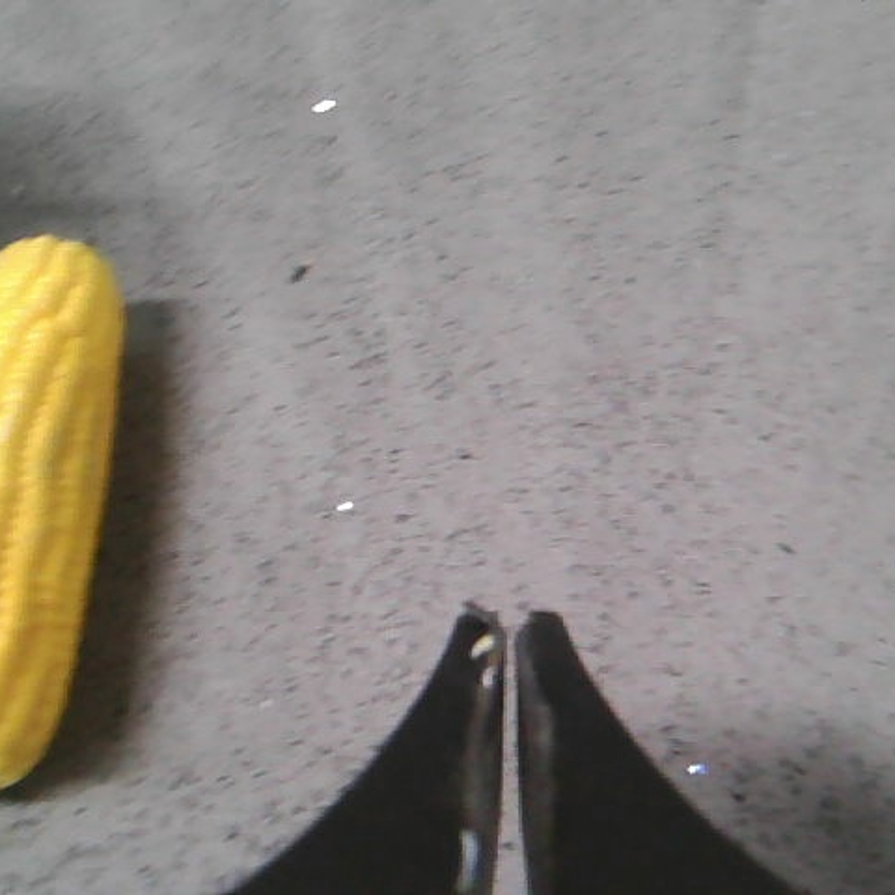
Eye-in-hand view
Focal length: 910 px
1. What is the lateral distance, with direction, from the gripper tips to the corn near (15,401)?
Estimate: 119 millimetres left.
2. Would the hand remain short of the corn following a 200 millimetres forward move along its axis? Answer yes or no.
no
